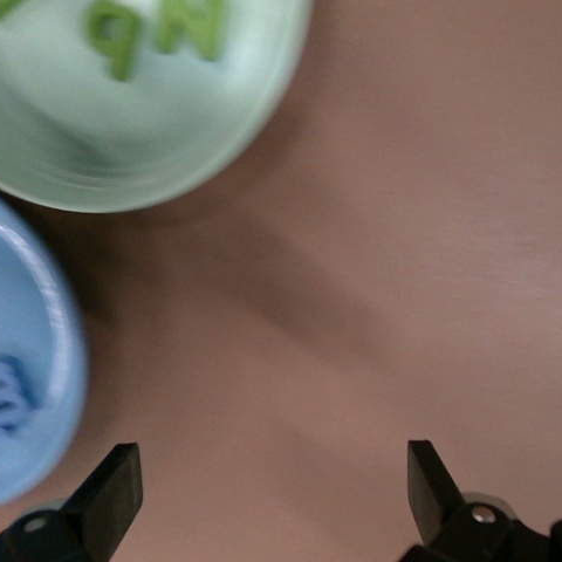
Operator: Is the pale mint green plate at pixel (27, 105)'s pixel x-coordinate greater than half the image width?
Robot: no
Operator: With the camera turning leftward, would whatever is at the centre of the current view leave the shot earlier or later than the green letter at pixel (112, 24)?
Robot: earlier
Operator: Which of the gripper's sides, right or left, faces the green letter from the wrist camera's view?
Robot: left
